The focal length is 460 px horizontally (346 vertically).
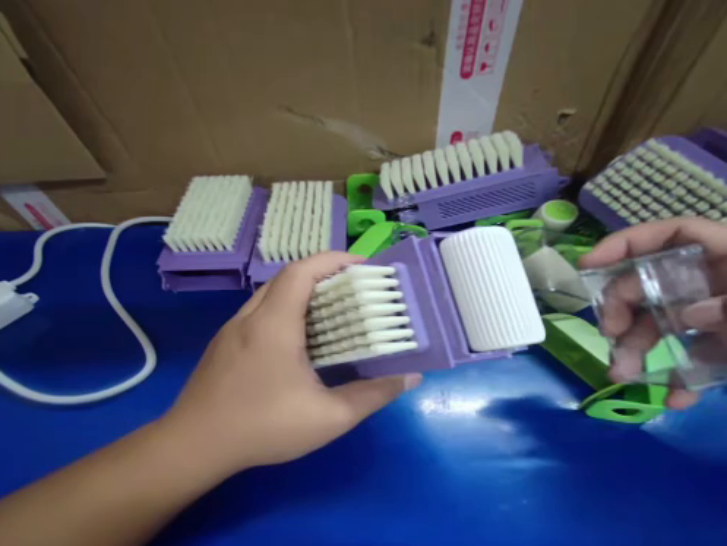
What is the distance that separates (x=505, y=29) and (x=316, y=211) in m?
0.197

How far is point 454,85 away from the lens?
384 mm

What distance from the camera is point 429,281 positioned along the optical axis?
18.7 cm

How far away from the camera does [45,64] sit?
359 mm

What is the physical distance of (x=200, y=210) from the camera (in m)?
0.374

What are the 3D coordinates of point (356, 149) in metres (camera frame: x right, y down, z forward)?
(-0.007, -0.135, 0.423)

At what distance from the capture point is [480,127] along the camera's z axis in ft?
1.352

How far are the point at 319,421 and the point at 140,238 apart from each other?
0.348m

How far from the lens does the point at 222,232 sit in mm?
359

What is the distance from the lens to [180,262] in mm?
353

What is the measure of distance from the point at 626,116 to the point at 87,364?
0.493 meters

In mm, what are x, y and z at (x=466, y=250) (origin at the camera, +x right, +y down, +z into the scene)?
(40, -11, 186)

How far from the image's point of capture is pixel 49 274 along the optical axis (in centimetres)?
41.5

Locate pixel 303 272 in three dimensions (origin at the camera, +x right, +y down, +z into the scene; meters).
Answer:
(-0.028, 0.000, 0.216)

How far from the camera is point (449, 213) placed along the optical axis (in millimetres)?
400
